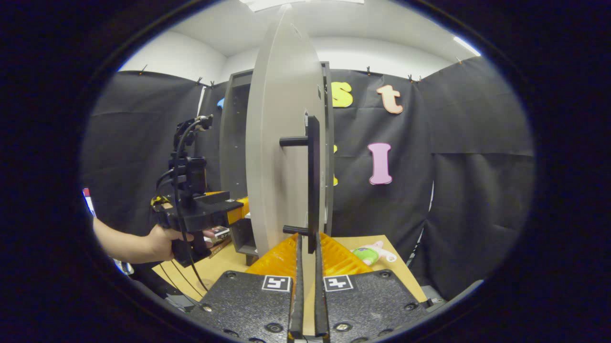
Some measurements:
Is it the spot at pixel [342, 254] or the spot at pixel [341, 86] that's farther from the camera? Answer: That's the spot at pixel [341, 86].
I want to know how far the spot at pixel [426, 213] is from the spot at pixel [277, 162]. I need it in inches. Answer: About 51.9 inches.
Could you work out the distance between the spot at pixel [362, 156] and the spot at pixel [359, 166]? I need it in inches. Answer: 2.7 inches or so.
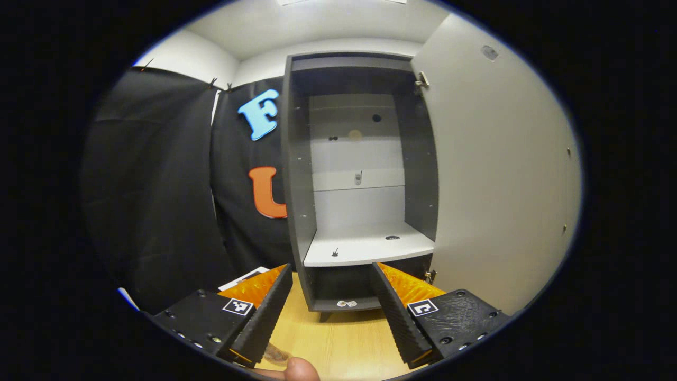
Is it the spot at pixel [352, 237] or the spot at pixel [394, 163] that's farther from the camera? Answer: That's the spot at pixel [394, 163].
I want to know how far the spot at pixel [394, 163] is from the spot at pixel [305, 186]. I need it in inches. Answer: About 13.6 inches.
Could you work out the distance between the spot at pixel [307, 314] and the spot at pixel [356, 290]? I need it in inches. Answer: 8.9 inches or so.
